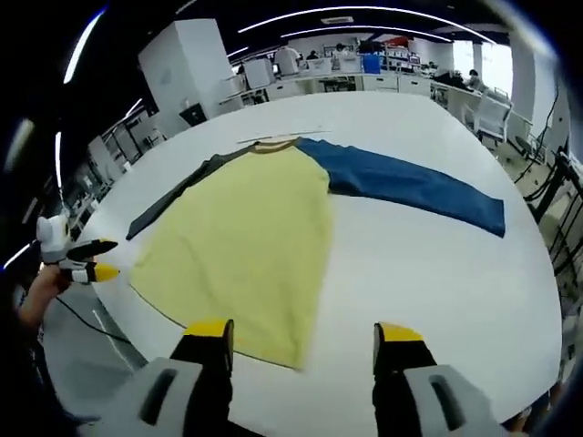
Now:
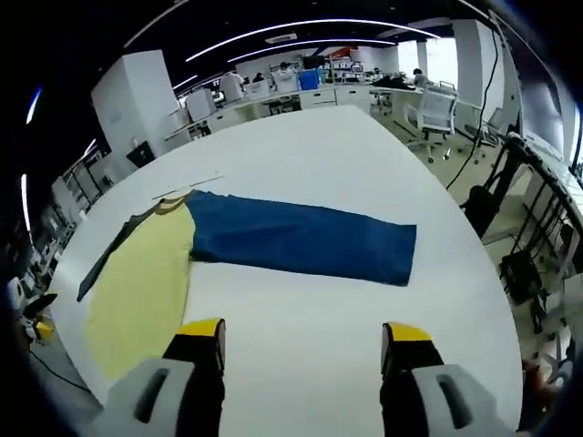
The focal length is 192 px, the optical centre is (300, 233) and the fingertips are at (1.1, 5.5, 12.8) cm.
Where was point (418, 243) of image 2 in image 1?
[505, 213]
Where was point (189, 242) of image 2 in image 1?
[325, 176]
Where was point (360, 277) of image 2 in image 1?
[476, 225]
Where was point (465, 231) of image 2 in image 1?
[529, 220]
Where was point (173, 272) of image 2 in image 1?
[315, 200]
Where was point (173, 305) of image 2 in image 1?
[316, 233]
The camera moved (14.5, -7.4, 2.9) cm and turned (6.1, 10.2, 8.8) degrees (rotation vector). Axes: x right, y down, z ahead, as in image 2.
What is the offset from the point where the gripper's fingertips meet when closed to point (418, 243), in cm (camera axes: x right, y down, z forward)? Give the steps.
Match in image 1: (505, 213)
Lens distortion: too large to triangulate
Depth by eye ≈ 21.5 cm
Right of the camera ≈ 15.3 cm
Down from the camera ≈ 1.3 cm
Offset = (right, down, depth) − fingertips = (15.3, 1.3, 21.5) − (1.1, 5.5, 12.8) = (14.2, -4.2, 8.7) cm
Would closing now pinch that exact spot? no
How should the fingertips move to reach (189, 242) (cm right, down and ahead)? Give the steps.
Match in image 1: (325, 176)
Lens distortion: too large to triangulate
Depth by eye ≈ 28.5 cm
Right of the camera ≈ -18.7 cm
Down from the camera ≈ 1.5 cm
Offset = (right, down, depth) − fingertips = (-18.7, 1.5, 28.5) − (1.1, 5.5, 12.8) = (-19.8, -4.0, 15.7) cm
Would closing now pinch that exact spot? no
